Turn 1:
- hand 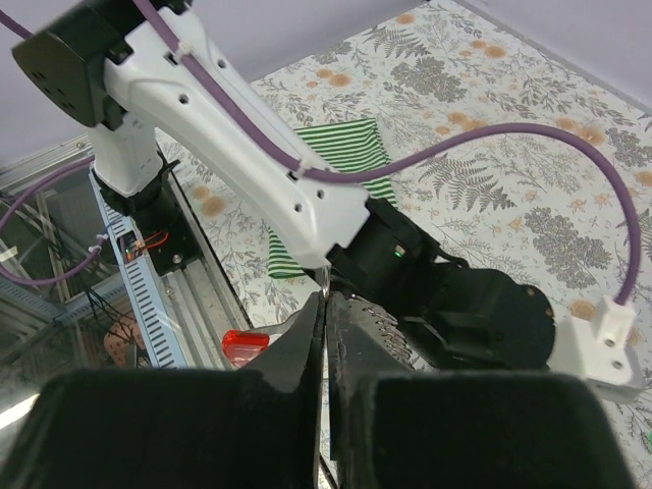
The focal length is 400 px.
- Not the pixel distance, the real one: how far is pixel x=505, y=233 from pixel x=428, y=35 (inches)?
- around 19.5 inches
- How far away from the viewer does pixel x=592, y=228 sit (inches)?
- around 21.2 inches
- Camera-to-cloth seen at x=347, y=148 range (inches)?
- around 25.6 inches
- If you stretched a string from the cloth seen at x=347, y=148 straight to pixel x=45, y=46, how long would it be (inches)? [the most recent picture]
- around 18.6 inches
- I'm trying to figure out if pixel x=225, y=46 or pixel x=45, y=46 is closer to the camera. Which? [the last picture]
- pixel x=45, y=46
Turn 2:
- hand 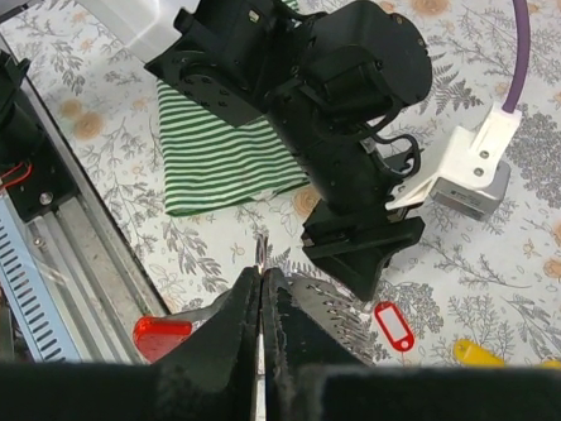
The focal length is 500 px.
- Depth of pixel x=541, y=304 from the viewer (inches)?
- around 17.8 inches
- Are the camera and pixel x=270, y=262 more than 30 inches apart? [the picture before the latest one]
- no
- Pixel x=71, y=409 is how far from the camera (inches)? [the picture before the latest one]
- around 1.3 inches
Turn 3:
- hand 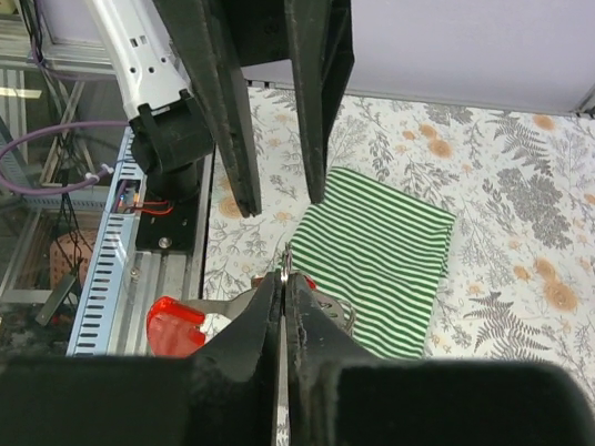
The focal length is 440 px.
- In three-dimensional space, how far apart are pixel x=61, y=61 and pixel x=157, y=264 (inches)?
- around 16.9 inches
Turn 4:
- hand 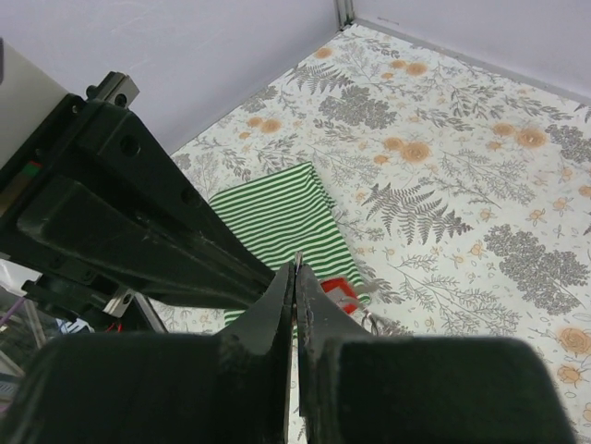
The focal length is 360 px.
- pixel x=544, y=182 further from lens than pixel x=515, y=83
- no
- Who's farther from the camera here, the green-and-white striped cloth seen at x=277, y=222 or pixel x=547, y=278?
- the green-and-white striped cloth seen at x=277, y=222
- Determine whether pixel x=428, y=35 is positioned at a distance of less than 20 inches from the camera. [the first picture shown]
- no
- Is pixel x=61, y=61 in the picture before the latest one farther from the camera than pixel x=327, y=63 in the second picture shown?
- yes
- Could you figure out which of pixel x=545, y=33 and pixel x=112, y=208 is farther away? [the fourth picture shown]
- pixel x=545, y=33
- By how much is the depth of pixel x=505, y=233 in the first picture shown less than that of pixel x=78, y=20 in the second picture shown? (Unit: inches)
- 4.9 inches
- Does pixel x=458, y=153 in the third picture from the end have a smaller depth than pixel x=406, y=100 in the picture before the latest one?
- yes
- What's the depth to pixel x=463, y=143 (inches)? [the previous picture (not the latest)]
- around 28.5 inches
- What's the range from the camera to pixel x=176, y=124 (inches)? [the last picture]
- around 30.6 inches
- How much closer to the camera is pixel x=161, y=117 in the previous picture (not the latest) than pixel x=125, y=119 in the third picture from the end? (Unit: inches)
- 5.5 inches
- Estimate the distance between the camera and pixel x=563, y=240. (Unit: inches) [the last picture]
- around 17.9 inches
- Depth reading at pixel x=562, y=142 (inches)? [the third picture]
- around 30.1 inches
